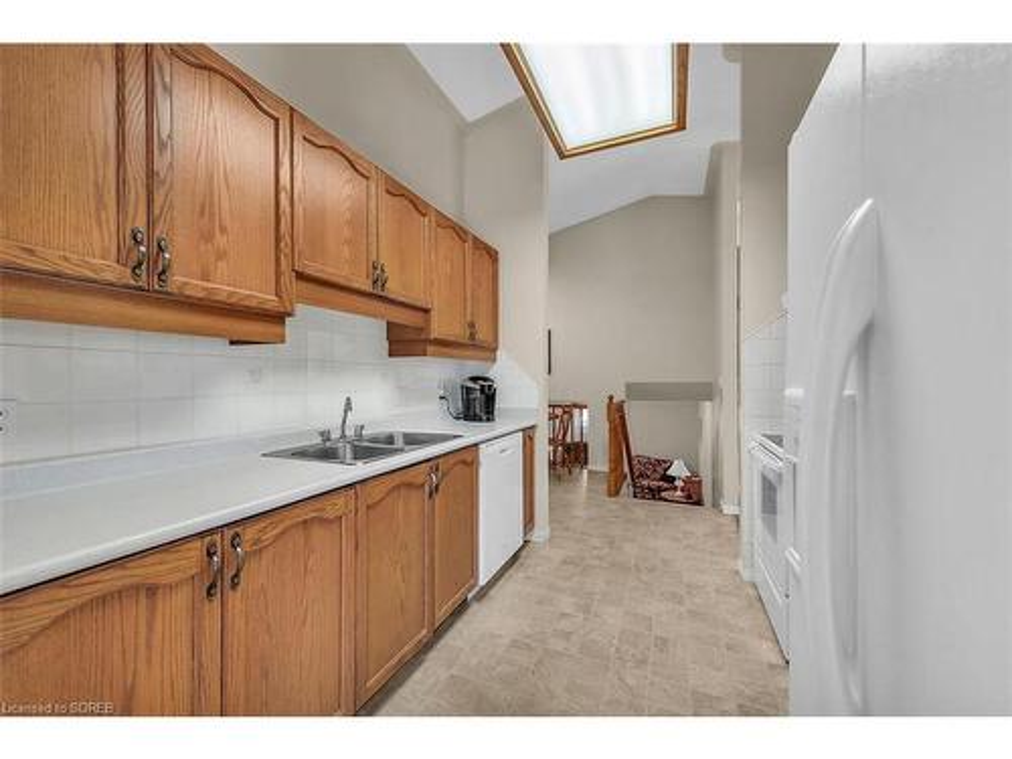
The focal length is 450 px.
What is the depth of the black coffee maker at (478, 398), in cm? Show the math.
Edge pixels: (478, 375), (478, 422)
Actual size ~ 31.5 cm
Apparent size = 422 - 375 = 47 px
Distance = focal length * actual size / apparent size = 450 * 31.5 / 47 = 301.6 cm
